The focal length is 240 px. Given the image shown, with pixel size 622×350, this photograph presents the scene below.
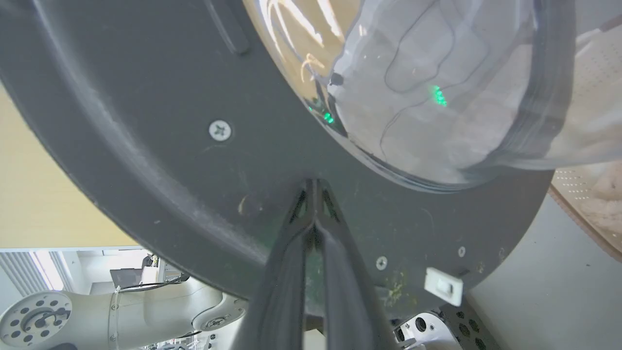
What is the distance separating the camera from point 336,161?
132mm

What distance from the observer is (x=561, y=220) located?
16.72 inches

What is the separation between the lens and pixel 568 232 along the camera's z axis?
16.29 inches

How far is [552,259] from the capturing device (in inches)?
16.61

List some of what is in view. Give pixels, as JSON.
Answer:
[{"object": "door", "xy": [170, 160]}, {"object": "glass bowl", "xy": [438, 73]}]

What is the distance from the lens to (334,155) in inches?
5.17

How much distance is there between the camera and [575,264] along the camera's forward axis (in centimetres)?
39.6

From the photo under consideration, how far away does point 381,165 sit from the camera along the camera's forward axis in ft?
0.485
